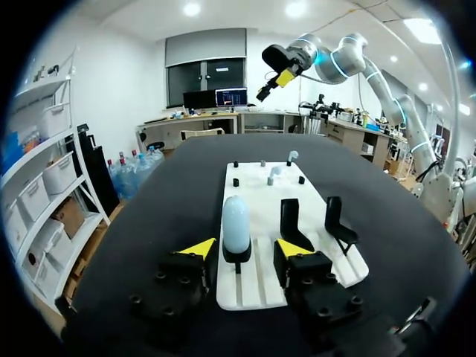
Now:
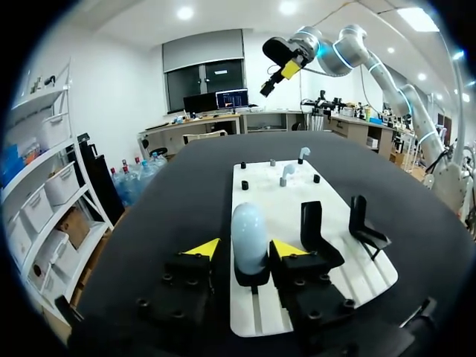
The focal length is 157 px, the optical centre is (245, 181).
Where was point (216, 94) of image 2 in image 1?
[216, 91]
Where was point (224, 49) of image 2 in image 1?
[226, 47]
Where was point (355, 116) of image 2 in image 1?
[352, 121]
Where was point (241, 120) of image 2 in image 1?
[239, 119]
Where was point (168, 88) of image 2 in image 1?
[168, 83]
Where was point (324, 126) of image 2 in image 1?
[321, 129]
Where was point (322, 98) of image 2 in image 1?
[320, 102]
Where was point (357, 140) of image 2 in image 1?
[351, 145]
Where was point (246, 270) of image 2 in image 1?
[232, 249]
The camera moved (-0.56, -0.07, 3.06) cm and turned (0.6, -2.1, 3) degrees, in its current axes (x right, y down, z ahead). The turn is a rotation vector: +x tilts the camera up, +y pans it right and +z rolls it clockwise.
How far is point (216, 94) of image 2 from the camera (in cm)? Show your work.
Match in image 1: (216, 91)
Lens distortion: too large to triangulate
Estimated depth ~ 221.8 cm
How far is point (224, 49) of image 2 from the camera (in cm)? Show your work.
Match in image 1: (226, 47)
Lens distortion: too large to triangulate
Estimated depth ~ 205.4 cm
